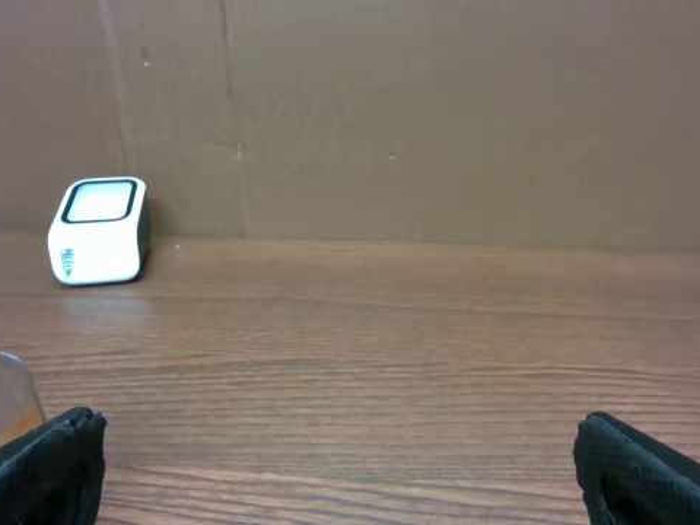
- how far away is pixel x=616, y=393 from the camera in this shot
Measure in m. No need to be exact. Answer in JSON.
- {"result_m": 0.37}
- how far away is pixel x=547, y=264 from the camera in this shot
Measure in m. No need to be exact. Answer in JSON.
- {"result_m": 0.57}
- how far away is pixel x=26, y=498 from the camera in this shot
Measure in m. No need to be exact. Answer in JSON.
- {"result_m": 0.07}
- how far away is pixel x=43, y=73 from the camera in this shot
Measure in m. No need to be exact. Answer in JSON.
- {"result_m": 0.57}
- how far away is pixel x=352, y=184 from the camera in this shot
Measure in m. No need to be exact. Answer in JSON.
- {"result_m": 0.61}
